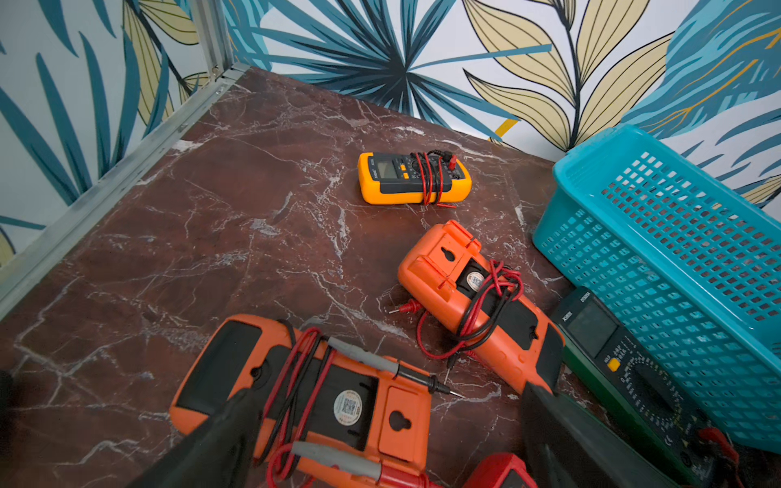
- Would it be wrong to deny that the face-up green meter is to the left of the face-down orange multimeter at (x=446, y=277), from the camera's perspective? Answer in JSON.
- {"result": "no"}
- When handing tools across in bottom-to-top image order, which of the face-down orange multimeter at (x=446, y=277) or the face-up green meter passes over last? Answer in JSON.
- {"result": "the face-down orange multimeter"}
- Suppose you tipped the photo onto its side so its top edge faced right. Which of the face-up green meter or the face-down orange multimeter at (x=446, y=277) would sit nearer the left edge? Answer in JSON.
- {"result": "the face-up green meter"}
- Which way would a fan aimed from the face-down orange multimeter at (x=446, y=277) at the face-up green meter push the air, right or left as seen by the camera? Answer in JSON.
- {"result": "right"}
